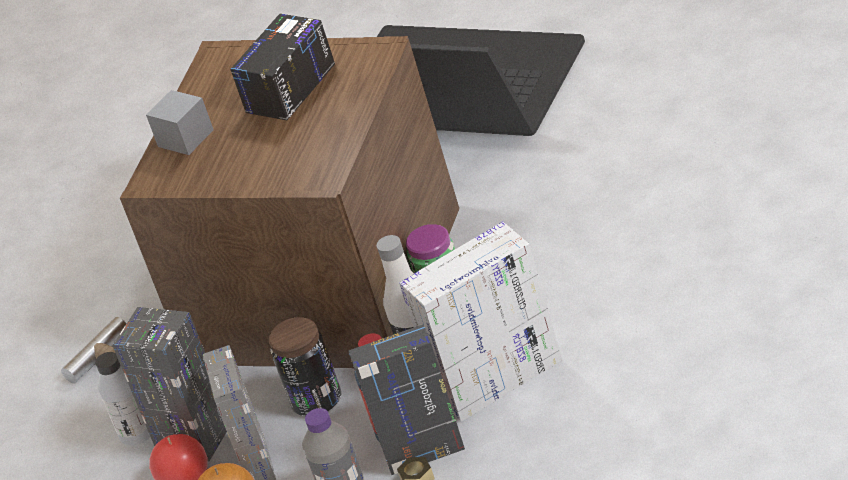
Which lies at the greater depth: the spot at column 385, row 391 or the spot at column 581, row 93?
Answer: The spot at column 581, row 93 sits farther back.
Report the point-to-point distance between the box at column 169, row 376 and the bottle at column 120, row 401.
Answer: About 0.13 meters.
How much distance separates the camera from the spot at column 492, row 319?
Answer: Maybe 3.55 meters.
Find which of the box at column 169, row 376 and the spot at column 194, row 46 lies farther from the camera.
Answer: The spot at column 194, row 46 lies farther out.
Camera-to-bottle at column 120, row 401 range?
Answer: 3.67 meters.
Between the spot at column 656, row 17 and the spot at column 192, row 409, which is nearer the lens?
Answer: The spot at column 192, row 409 is closest.
